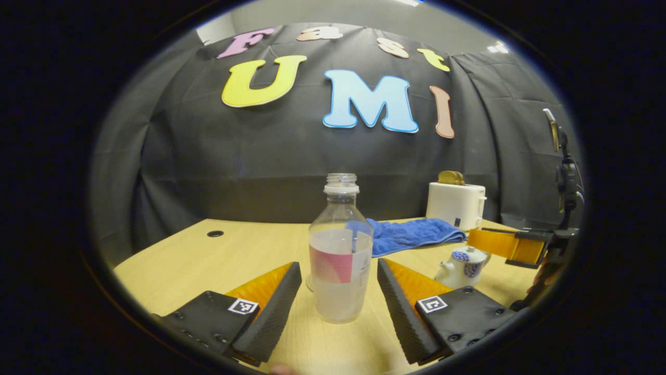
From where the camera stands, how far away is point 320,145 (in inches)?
21.54

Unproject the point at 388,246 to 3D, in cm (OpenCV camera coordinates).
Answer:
(13.2, 14.9, 36.8)

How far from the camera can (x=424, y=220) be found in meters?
0.482

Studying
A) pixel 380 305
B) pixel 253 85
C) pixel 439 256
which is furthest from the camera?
pixel 253 85

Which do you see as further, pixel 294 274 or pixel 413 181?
pixel 413 181

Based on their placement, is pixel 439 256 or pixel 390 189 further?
pixel 390 189

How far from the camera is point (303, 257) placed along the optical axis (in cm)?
34.3

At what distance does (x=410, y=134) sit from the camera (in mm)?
584

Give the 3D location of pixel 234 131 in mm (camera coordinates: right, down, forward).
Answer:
(-365, -251, 497)

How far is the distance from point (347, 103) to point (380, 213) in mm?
487

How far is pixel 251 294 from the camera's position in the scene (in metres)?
0.080

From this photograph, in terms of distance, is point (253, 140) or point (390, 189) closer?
point (253, 140)

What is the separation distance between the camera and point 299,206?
1.861ft

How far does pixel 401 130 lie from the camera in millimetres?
575

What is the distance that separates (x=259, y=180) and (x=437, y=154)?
0.728 meters

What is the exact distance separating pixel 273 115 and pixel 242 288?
0.595 m

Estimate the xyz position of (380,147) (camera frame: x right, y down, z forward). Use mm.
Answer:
(172, -183, 575)

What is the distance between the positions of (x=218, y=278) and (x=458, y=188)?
0.721 m

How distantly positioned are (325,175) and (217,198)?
0.427m

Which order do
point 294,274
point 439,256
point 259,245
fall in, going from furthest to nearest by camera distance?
1. point 259,245
2. point 439,256
3. point 294,274

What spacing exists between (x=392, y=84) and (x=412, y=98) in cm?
11.1

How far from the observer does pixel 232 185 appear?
0.525 meters

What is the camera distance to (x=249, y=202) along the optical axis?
54.3 centimetres
